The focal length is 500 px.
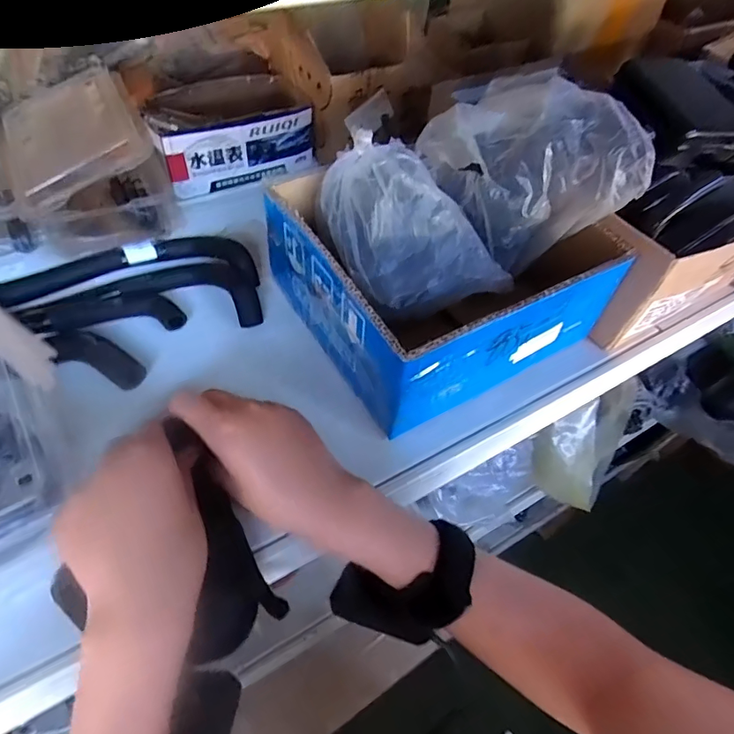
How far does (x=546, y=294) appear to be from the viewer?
0.370 meters

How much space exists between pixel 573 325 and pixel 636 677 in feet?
0.862

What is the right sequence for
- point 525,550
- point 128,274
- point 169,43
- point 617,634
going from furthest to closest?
point 525,550 > point 169,43 > point 128,274 > point 617,634

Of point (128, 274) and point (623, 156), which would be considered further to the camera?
point (128, 274)

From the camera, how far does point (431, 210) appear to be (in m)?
0.409

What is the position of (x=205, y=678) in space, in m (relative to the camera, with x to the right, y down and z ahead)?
(-0.091, 0.176, 0.285)

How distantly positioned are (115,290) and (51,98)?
221 millimetres

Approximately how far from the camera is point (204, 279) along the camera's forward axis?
45.7 centimetres

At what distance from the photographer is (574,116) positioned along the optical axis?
1.224 feet

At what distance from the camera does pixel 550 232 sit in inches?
16.76

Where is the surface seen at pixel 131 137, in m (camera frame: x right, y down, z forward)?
(-0.208, -0.203, 0.446)

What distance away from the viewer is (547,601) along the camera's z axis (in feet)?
1.080

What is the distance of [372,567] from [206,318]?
0.911ft

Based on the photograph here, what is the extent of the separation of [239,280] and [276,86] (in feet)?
1.008

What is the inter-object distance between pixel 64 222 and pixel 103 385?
0.198 m

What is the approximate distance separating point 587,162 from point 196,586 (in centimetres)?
38.0

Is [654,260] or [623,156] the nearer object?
[623,156]

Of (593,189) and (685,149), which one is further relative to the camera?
(685,149)

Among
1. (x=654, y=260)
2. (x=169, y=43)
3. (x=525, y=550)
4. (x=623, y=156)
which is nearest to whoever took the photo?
(x=623, y=156)

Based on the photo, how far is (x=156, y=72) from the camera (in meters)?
0.595

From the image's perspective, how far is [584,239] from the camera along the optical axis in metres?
0.426

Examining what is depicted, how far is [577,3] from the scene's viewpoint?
602mm

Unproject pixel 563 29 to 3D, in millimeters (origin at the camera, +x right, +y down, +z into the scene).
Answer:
(244, -420, 628)
